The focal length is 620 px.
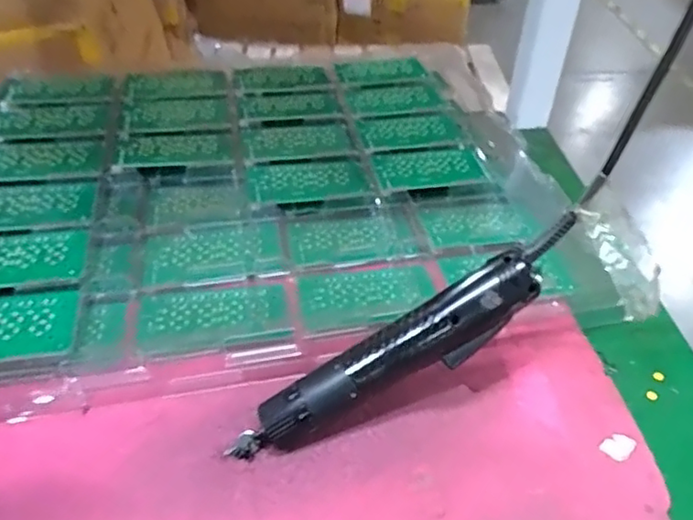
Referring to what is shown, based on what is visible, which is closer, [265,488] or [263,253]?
[265,488]

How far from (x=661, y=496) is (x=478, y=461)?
116 millimetres

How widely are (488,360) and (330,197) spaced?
0.685ft

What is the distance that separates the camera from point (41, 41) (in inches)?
39.50

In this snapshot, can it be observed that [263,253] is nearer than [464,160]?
Yes

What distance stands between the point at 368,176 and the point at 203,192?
0.150m

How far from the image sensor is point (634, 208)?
2025 millimetres

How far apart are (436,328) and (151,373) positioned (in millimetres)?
195

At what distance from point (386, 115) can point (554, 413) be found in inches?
14.55

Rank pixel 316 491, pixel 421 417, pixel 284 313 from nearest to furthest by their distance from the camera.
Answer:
pixel 316 491, pixel 421 417, pixel 284 313

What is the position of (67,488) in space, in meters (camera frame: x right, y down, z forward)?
(-0.163, 0.135, 0.381)

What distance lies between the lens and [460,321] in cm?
38.4

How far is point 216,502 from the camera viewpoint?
1.236 feet

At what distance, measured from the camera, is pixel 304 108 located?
66.9cm

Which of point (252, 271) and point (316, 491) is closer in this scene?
point (316, 491)

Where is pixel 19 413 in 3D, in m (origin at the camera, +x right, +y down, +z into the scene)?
(-0.208, 0.099, 0.418)

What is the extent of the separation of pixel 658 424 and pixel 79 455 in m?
0.386

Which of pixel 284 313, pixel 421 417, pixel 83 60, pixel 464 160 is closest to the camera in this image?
pixel 421 417

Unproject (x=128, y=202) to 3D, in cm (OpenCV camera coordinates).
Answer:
(-19.0, -5.0, 56.6)

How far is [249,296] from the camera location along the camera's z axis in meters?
0.487

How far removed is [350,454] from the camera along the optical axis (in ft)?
1.297

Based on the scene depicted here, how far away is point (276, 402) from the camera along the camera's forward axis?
39.9 centimetres

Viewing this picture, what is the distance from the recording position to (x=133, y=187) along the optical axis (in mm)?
578
